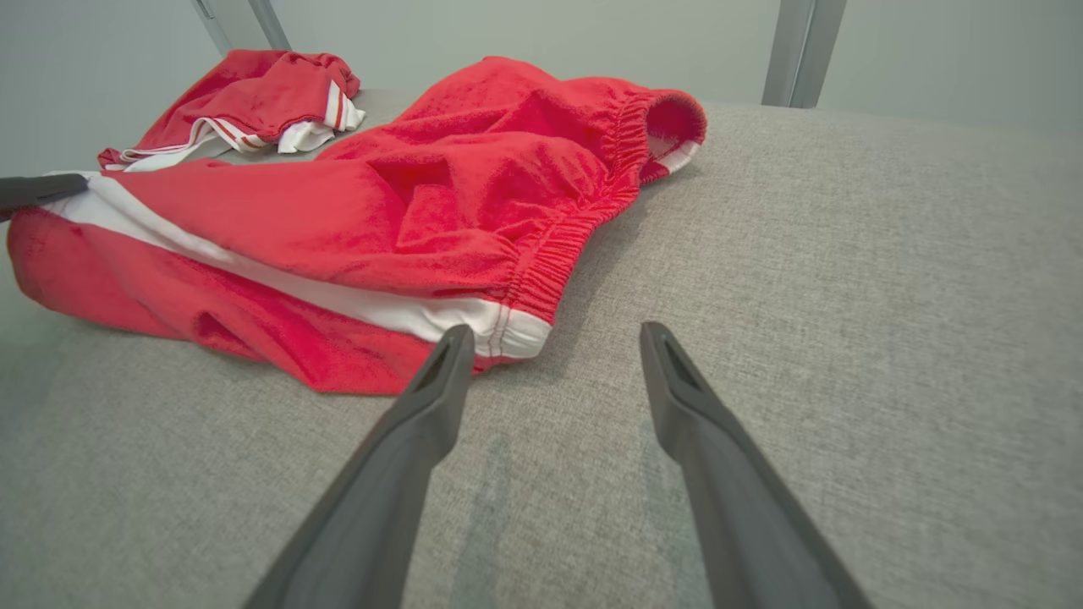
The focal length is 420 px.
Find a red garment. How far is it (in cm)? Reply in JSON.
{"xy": [310, 265], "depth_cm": 14.6}
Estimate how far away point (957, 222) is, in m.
0.17
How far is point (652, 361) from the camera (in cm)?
10.0
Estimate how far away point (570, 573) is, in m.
0.11
